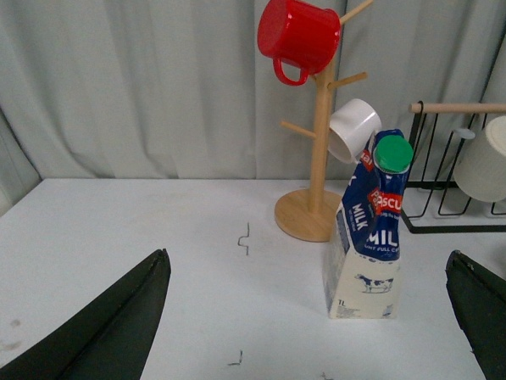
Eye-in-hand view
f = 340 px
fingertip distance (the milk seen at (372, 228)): 21.2 centimeters.
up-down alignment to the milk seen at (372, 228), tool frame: 11.5 centimeters down.
